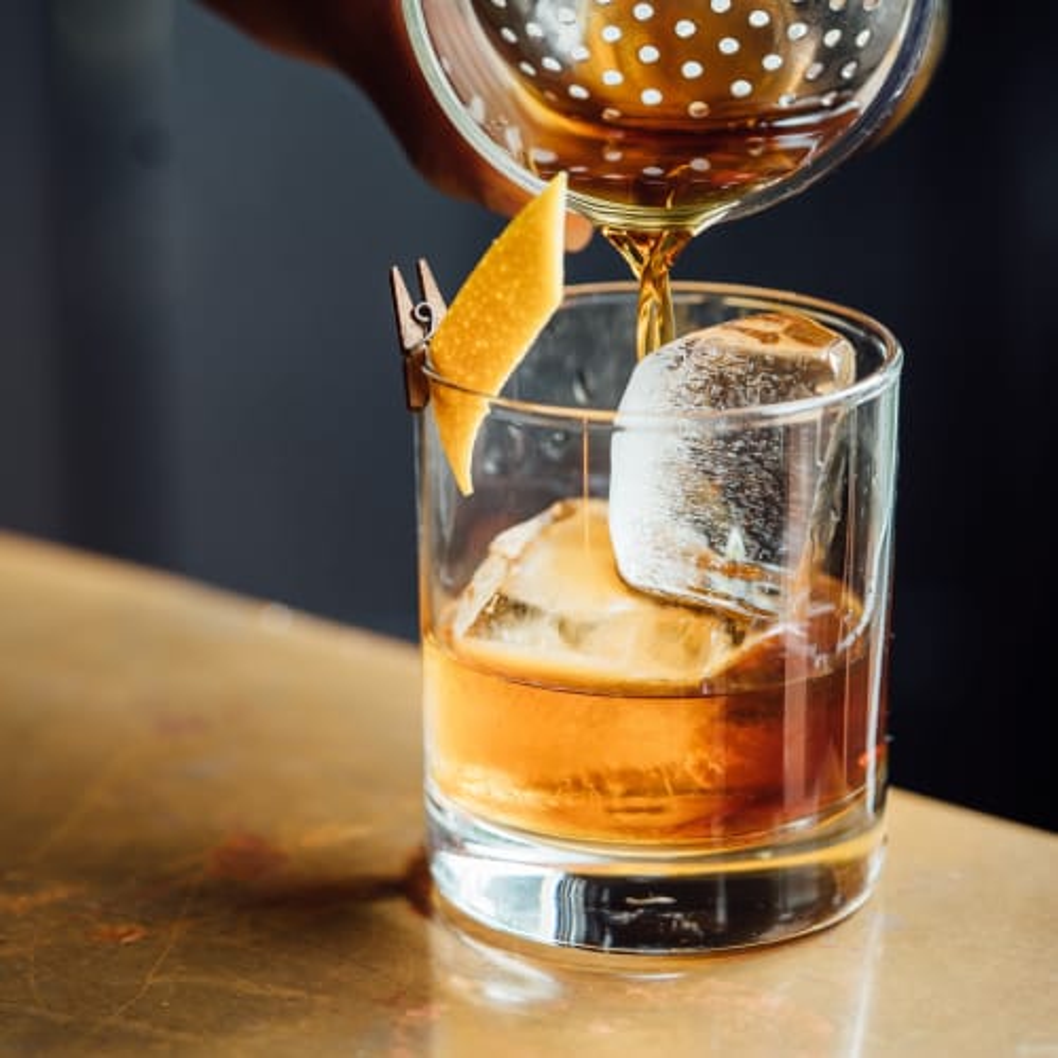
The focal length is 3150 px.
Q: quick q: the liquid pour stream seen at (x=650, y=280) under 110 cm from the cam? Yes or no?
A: yes
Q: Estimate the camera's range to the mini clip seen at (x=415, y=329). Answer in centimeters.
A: 55.4
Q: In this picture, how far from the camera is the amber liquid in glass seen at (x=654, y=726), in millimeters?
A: 529
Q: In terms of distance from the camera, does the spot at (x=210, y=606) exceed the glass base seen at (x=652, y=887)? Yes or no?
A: yes
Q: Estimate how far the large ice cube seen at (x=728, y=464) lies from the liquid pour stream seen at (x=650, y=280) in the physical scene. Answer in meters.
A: 0.048
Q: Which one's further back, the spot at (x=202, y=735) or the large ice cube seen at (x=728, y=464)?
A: spot at (x=202, y=735)
